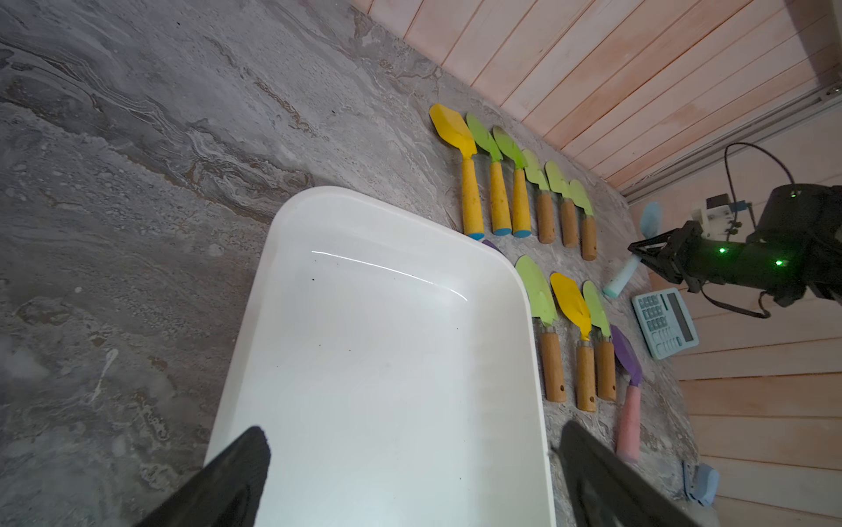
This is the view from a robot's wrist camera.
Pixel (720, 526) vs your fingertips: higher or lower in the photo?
Lower

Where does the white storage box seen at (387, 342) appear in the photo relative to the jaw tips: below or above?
Above

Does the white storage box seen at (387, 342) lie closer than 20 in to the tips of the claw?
Yes

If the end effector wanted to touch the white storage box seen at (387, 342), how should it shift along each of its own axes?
Left: 1.0 in, down: 3.7 in and forward: 6.1 in

